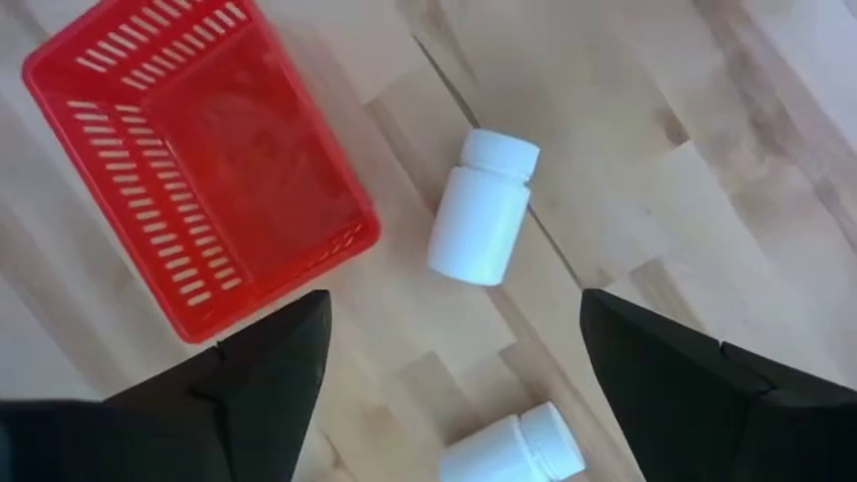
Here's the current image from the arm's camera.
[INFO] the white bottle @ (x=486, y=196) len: 0.07 m
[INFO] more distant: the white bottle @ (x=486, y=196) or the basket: The basket
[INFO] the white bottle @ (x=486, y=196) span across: 0.04 m
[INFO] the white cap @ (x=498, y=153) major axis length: 0.03 m
